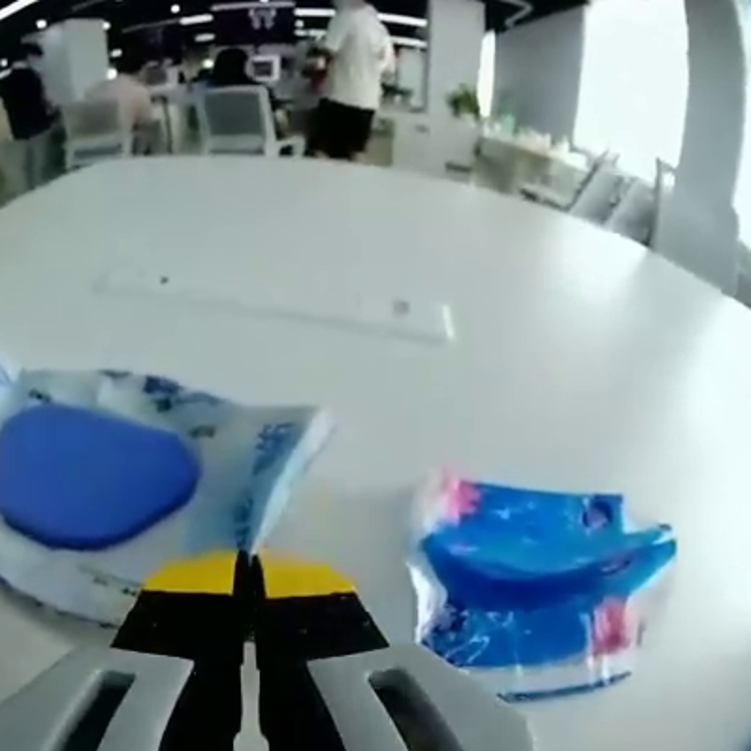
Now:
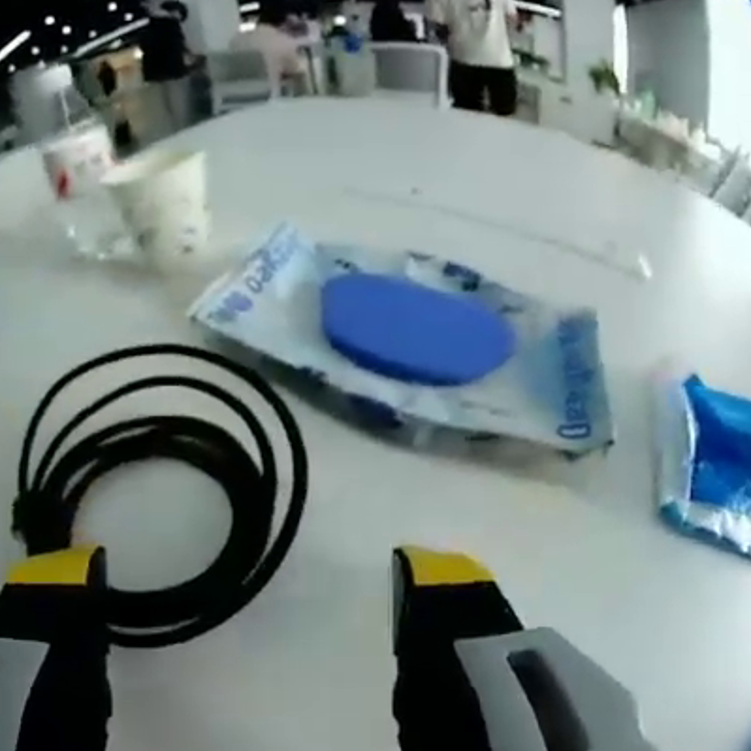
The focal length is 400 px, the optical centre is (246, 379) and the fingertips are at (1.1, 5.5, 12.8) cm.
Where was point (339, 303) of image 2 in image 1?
[6, 451]
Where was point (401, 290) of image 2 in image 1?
[81, 423]
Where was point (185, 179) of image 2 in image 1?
out of view
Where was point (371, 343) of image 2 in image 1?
[17, 500]
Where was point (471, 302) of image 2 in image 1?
[159, 426]
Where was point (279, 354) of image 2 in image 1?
out of view
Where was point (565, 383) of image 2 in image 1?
[233, 532]
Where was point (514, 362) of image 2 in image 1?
[192, 505]
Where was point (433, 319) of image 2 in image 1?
[103, 458]
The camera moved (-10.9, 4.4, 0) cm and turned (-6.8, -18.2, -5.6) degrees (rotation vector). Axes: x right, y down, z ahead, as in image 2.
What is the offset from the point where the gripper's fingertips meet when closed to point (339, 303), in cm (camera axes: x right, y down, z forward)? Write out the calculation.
In image 1: (6, 451)
Lens distortion: too large to triangulate
Depth by eye ≈ 20.3 cm
Right of the camera ≈ 4.9 cm
Down from the camera ≈ -3.9 cm
Offset = (right, down, depth) - fingertips = (4.9, -3.9, 20.3) - (1.1, 5.5, 12.8) = (3.8, -9.4, 7.5) cm
Is that point where the fingertips would close? no
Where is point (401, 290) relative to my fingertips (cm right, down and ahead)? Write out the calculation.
In image 1: (81, 423)
Lens distortion: too large to triangulate
Depth by eye ≈ 20.5 cm
Right of the camera ≈ 8.5 cm
Down from the camera ≈ -4.9 cm
Offset = (right, down, depth) - fingertips = (8.5, -4.9, 20.5) - (1.1, 5.5, 12.8) = (7.4, -10.4, 7.7) cm
Is that point where the fingertips would close? no
